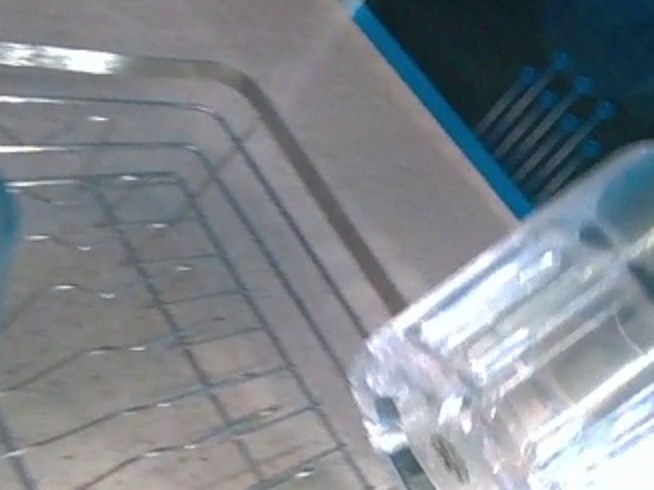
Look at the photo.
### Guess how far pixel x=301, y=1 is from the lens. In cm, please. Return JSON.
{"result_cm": 87.7}

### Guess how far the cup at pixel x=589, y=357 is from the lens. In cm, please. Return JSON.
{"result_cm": 15.0}

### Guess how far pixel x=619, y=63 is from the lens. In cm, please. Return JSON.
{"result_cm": 77.6}

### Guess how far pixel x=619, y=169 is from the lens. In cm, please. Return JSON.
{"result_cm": 18.2}

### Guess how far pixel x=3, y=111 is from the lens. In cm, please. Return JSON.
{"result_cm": 54.7}

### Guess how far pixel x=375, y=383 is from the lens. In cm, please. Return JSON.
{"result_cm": 17.0}

